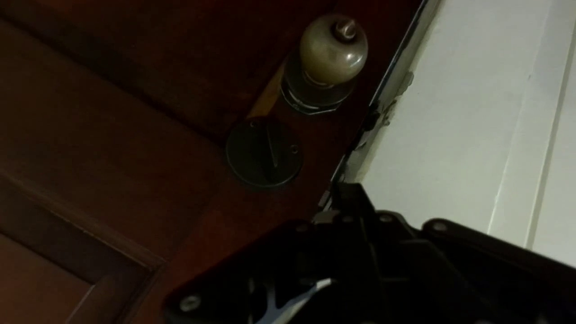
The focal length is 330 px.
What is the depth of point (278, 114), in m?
0.290
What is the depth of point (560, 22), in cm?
35.8
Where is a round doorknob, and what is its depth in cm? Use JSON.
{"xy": [333, 52], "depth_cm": 24.0}
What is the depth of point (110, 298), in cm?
23.3
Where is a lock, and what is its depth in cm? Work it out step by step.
Location: (256, 157)
Endpoints: (251, 119), (275, 186)
Span in pixels = sqrt((275 - 251)^2 + (186 - 119)^2) = 71 px
Real span ≈ 6.0 cm
Distance from the camera = focal length * real span / span in pixels = 330 * 6.0 / 71 = 27.9 cm
